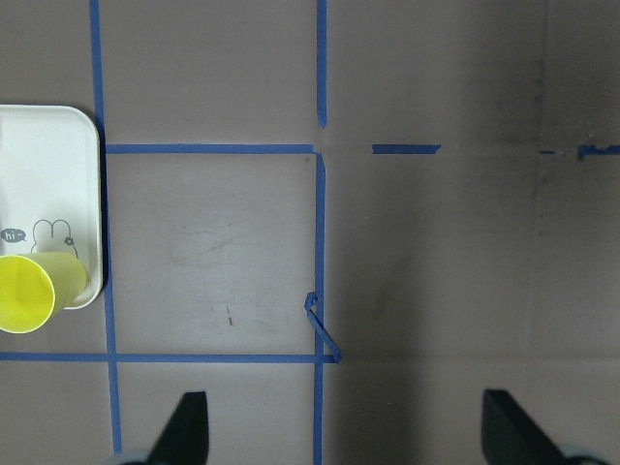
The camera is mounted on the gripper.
remaining fingertip advance to the IKEA cup, in cm? Just the number.
Answer:
26.4
how far left-right is the IKEA cup relative to the hand
Use cm.
Answer:
left: 25.7
